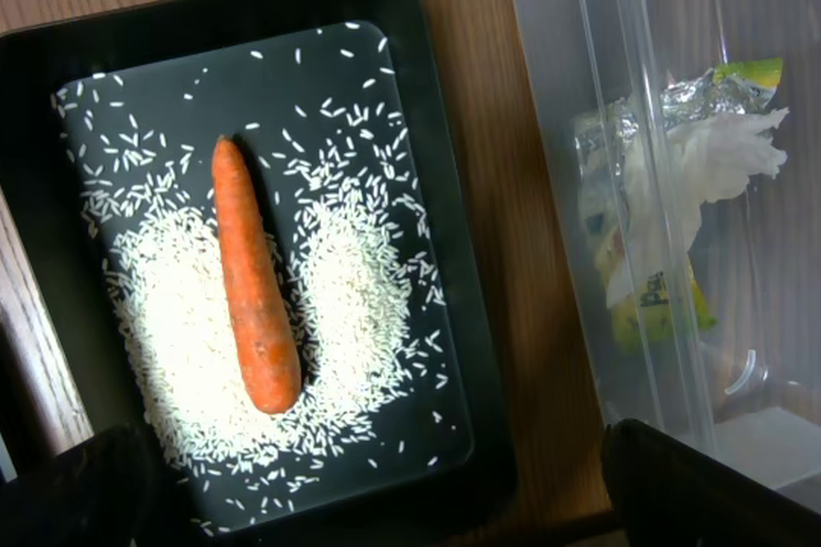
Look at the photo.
<question>which direction should the robot hand go, and how much, to face the black tray located at (19,91) straight on
Report lengths in inches.</question>
<answer>6.1 inches to the left, 2.0 inches up.</answer>
<question>What's the approach distance from the fingertips to the carrot located at (251,274), in inches?</question>
<answer>5.6 inches.</answer>
<question>How far left/right must the TCP travel to sit in line with the carrot located at (251,274), in inches?</question>
<answer>2.2 inches to the left.</answer>
